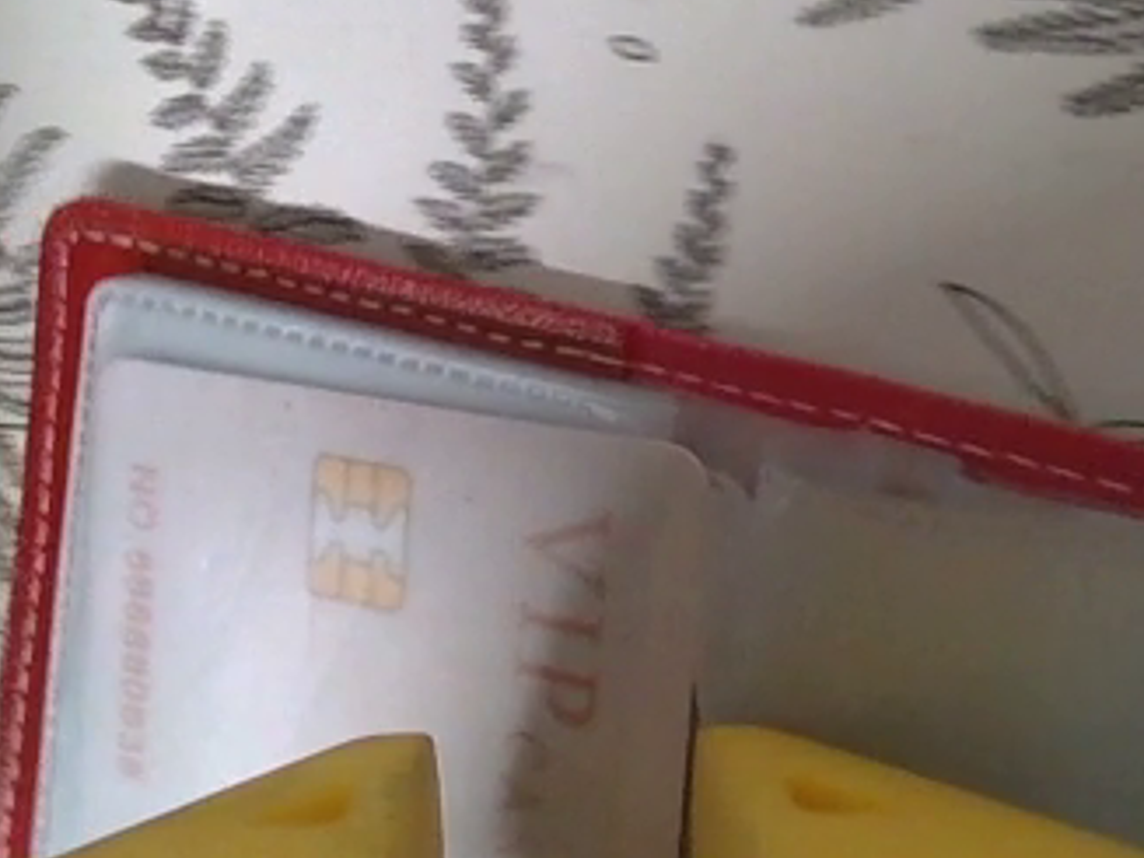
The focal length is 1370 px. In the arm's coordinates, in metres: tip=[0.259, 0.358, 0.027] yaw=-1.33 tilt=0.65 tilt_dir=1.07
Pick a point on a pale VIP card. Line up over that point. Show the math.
Pale VIP card: pixel (306, 569)
Spot straight below the gripper: (623, 753)
Error right in the picture ≈ -0.028 m
Error up in the picture ≈ 0.011 m
Picture right, in the arm's axes = (cos(yaw), sin(yaw)) = (cos(-1.33), sin(-1.33)) = (0.238, -0.971)
Picture up, in the arm's axes = (-sin(yaw), cos(yaw)) = (0.971, 0.238)
Move = error right × picture right + error up × picture up = -0.028 × (0.238, -0.971) + 0.011 × (0.971, 0.238) = (0.004, 0.030) m
Target = tip + move = (0.259, 0.358) + (0.004, 0.030) = (0.263, 0.388) m
Distance to move = √(0.004² + 0.030²) = 0.030 m
Lined up before the move (within 0.02 m)? 0.030 ≥ 0.02, so no
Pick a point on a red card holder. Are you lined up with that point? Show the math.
Red card holder: pixel (96, 239)
Spot straight below the gripper: (623, 753)
Error right in the picture ≈ -0.053 m
Error up in the picture ≈ 0.039 m
Picture right, in the arm's axes = (cos(yaw), sin(yaw)) = (cos(-1.33), sin(-1.33)) = (0.238, -0.971)
Picture up, in the arm's axes = (-sin(yaw), cos(yaw)) = (0.971, 0.238)
Move = error right × picture right + error up × picture up = -0.053 × (0.238, -0.971) + 0.039 × (0.971, 0.238) = (0.025, 0.061) m
Target = tip + move = (0.259, 0.358) + (0.025, 0.061) = (0.284, 0.419) m
Distance to move = √(0.025² + 0.061²) = 0.066 m
Lined up (within 0.02 m)? 0.066 ≥ 0.02, so no
